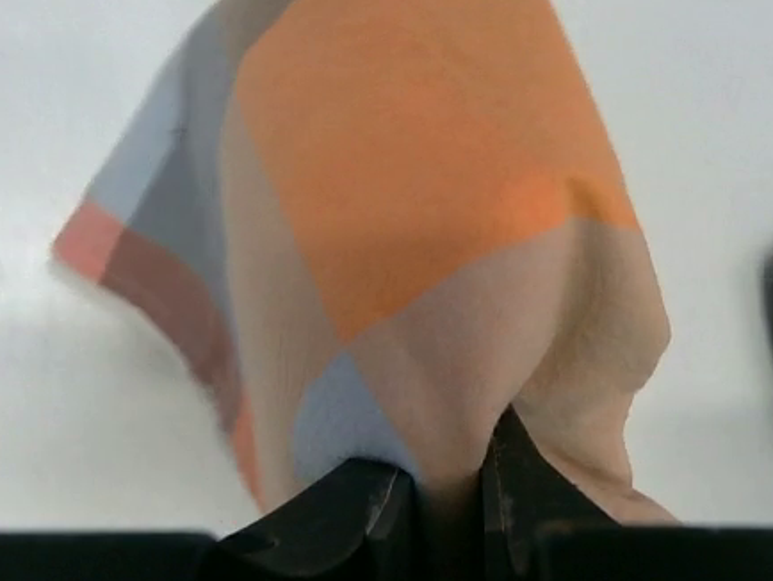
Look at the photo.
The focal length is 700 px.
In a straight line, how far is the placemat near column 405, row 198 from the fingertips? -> 1.9 inches in a straight line.
